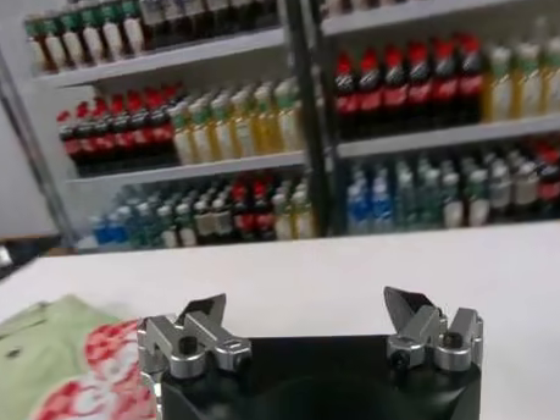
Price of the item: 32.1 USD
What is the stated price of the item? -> The stated price of the item is 32.1 USD.
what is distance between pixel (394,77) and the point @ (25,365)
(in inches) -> 43.6
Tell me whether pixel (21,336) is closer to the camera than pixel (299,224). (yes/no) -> yes
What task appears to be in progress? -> Possibly handling fabric on a table.
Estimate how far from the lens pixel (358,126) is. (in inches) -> 49.2
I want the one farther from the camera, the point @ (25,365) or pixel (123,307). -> pixel (123,307)
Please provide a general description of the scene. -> A black gripper with metallic jaw linkages is positioned over a white surface, with green fabric and a red and white patterned material at the left. In the blurred background, shelves hold rows of bottles with dark, yellow, blue and clear contents, many of them with red caps.
